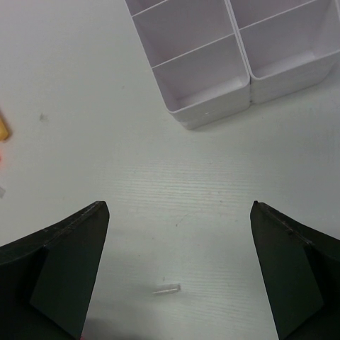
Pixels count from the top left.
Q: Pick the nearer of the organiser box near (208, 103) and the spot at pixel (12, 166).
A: organiser box near (208, 103)
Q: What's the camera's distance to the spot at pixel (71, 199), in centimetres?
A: 40
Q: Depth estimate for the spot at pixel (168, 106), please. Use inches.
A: 12
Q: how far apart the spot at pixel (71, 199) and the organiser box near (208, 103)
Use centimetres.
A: 24
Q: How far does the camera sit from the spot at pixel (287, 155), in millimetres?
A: 327
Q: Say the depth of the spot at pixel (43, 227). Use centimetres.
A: 41
